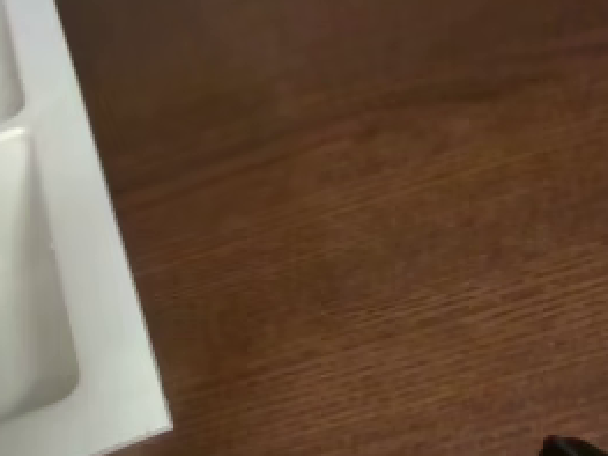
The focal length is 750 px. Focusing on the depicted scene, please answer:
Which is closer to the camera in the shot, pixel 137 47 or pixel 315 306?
pixel 315 306

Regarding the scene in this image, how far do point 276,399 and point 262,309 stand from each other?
0.03m

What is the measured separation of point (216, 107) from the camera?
0.929ft

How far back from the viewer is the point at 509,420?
0.685ft

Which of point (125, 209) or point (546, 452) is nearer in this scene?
point (546, 452)

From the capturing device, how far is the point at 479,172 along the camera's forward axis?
9.99 inches

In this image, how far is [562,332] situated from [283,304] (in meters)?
0.08

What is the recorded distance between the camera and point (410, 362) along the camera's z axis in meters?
0.22

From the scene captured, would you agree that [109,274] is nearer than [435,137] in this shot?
Yes

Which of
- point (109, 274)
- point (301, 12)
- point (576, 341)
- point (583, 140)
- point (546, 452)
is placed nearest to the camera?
point (546, 452)

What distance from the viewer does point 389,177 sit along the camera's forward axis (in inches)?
10.11

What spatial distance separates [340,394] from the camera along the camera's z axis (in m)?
0.22

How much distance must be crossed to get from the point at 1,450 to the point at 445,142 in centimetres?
17.2

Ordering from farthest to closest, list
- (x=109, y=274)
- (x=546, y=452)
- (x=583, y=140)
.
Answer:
1. (x=583, y=140)
2. (x=109, y=274)
3. (x=546, y=452)

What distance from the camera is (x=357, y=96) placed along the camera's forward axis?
0.28 metres

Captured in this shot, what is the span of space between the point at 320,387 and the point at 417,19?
0.15m

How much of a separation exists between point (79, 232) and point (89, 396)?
1.81 inches

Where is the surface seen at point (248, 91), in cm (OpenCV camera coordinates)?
(-2.2, -5.2, 28.6)

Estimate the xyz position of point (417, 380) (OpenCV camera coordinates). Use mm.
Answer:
(30, 42, 217)

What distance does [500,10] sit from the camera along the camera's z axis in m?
0.29

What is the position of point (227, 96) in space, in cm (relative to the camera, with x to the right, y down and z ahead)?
(-3.0, -5.1, 28.7)

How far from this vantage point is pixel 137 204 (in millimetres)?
261

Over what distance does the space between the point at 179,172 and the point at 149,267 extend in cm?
4.0
